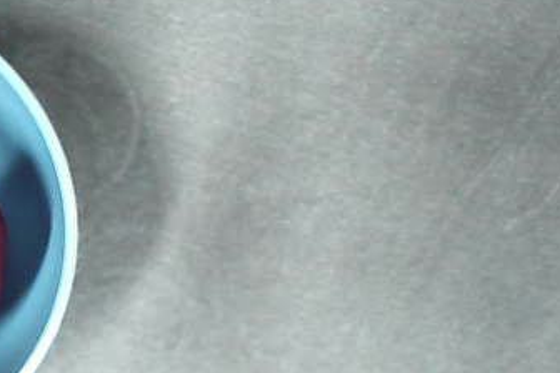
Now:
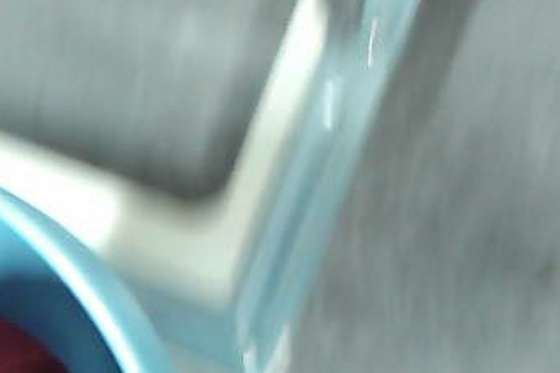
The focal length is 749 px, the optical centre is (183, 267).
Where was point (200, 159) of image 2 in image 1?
out of view
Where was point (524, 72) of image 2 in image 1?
out of view
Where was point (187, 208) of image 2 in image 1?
out of view
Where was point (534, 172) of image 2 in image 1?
out of view
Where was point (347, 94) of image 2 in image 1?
out of view
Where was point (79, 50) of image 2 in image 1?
out of view
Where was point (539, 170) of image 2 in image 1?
out of view
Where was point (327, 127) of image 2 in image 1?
out of view
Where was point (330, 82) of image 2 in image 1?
out of view
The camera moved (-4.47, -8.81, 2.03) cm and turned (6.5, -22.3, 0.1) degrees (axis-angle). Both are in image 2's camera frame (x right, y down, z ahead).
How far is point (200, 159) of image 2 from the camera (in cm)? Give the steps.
Same point in image 1: out of view, so can't triangulate
Estimated depth ≈ 27.1 cm
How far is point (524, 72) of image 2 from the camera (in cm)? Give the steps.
Same point in image 1: out of view, so can't triangulate
Estimated depth ≈ 23.6 cm
